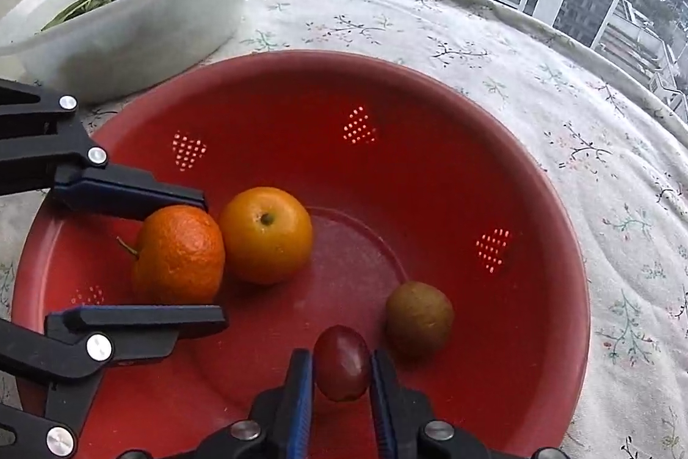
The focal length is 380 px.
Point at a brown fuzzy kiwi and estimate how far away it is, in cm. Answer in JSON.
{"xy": [419, 320], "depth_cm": 13.5}
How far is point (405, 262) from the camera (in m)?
0.166
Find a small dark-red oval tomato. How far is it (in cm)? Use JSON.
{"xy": [341, 362], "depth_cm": 11.7}
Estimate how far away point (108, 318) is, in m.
0.091
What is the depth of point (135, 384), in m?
0.123
